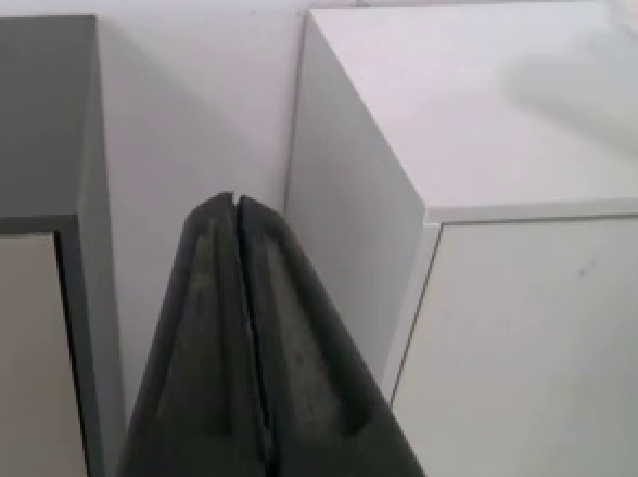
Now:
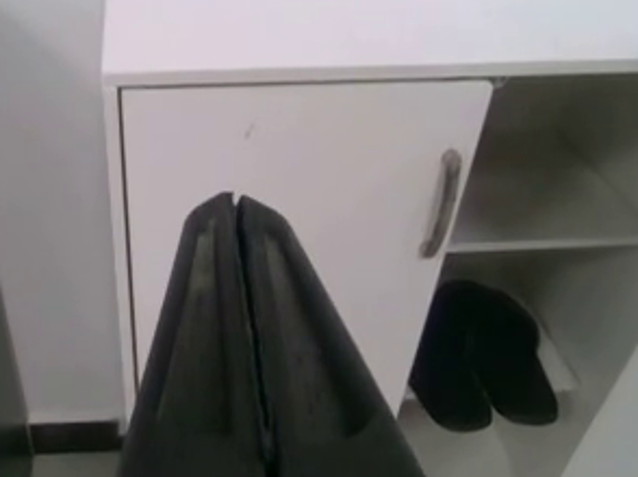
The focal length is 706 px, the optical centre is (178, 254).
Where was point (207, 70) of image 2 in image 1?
[557, 201]
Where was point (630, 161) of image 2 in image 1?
out of view
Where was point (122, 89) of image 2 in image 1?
[445, 226]
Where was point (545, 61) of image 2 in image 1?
out of view
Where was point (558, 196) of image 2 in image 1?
out of view
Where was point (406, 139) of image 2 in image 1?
out of view
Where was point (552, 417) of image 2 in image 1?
out of view
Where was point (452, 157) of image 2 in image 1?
out of view
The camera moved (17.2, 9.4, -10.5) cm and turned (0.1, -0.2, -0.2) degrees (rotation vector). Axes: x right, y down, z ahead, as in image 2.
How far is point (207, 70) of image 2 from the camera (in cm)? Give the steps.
Same point in image 1: (557, 201)
Lens distortion: small
With the camera's turn undone = (557, 201) rotated by (-0.1, 0.2, 0.2) degrees = (560, 203)
Parallax in x = 560 - 207 = 353 px
Pixels from centre = 560 - 178 = 382 px
Depth = (focal length · move right - pixels from centre · move ahead) / parallax = (706 · 17.2 - 382 · (-10.5)) / 353 = (12143.2 - (-4011)) / 353 = 16154.2 / 353 = 45.8 cm
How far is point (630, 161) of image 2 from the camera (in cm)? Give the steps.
Same point in image 1: out of view, so can't triangulate
Estimated depth ≈ 67.9 cm
